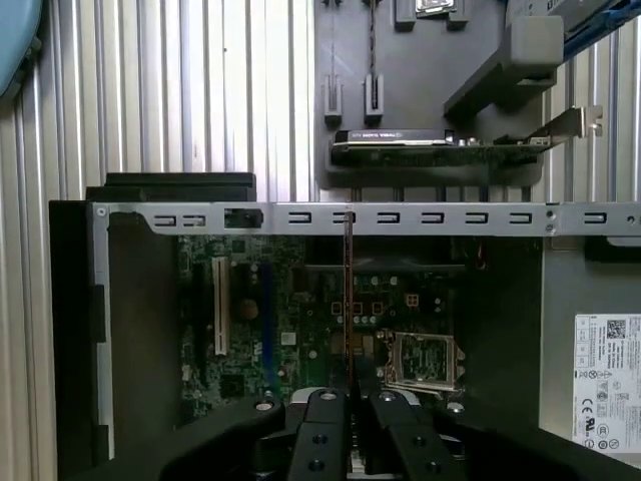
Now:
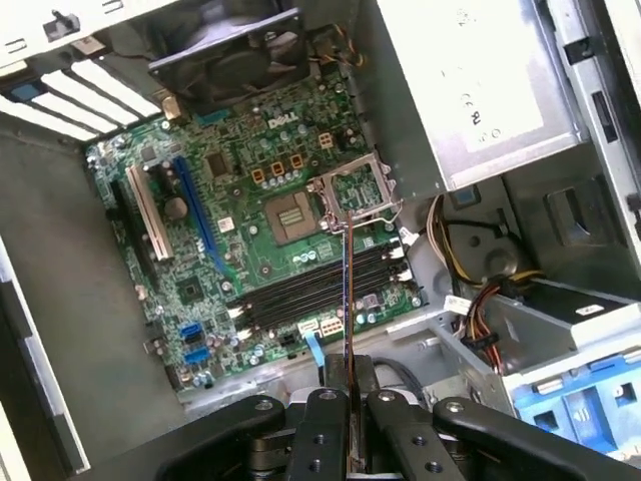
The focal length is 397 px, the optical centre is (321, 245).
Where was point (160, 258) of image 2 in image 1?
[218, 353]
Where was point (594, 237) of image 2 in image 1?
out of view
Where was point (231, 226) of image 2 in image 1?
[293, 342]
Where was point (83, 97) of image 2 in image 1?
hidden
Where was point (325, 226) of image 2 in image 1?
[380, 374]
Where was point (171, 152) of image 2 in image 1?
[261, 253]
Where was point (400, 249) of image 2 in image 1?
hidden
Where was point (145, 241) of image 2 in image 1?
[209, 330]
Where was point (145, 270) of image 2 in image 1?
[198, 354]
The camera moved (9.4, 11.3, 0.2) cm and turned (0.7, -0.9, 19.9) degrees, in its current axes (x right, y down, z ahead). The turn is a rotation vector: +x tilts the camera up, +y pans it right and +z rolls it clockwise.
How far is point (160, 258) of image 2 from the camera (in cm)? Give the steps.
Same point in image 1: (218, 353)
Lens distortion: small
Without the rotation = (218, 353) rotated by (-0.7, 0.9, -19.9) degrees = (268, 385)
Parallax in y = 385 - 258 = 127 px
Pixels from centre = 385 - 245 = 140 px
Depth = (focal length * move down - pixels from centre * move ahead) / parallax = (397 * 11.3 - 140 * 0.2) / 127 = (4486.1 - 28) / 127 = 4458.1 / 127 = 35.1 cm
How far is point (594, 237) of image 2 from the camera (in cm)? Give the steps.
Same point in image 1: out of view, so can't triangulate
Depth ≈ 21.5 cm
